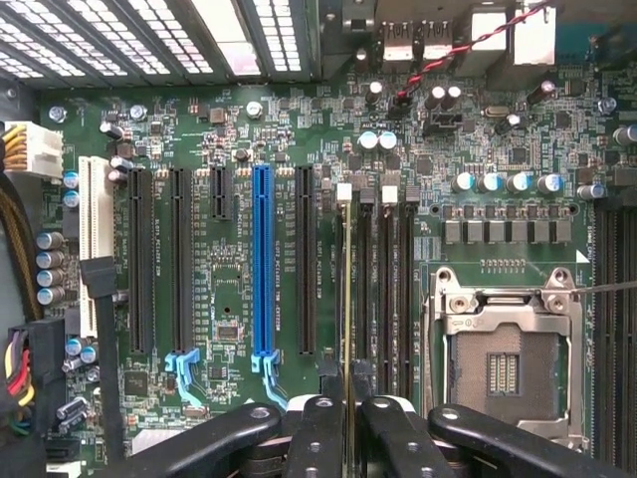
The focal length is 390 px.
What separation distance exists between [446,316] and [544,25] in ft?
0.431

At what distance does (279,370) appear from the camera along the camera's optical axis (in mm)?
195

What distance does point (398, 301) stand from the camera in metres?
0.190

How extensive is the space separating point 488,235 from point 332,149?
85 millimetres

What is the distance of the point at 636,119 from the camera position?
0.613ft

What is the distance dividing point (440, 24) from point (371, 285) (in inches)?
4.81

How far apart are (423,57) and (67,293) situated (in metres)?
0.208

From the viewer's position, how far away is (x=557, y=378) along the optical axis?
0.187 meters

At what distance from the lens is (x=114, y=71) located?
7.04 inches

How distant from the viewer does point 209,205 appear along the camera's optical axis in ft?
0.641

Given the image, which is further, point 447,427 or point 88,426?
point 88,426

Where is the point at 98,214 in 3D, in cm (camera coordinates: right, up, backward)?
(-10.3, 1.4, -18.3)

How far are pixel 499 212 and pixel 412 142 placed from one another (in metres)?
0.054

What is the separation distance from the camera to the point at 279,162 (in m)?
0.194

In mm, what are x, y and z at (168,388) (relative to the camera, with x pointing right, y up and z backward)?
(-75, -73, -196)

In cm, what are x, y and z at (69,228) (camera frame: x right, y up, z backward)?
(-12.4, 0.8, -19.4)

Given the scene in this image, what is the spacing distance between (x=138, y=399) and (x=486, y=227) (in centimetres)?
19.2

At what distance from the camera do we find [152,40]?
0.152m

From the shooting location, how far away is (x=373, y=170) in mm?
192

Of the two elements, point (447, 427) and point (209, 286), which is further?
point (209, 286)
